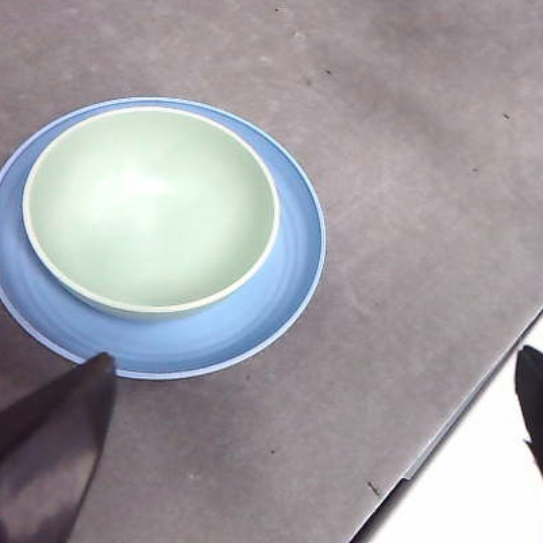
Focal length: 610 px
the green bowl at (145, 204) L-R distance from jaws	11.4 centimeters left.
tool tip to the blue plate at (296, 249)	28.2 centimeters.
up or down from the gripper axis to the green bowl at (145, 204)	Down.
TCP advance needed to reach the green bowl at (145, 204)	27.4 centimeters.
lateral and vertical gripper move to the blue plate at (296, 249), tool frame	1.5 centimeters left, 8.9 centimeters down.
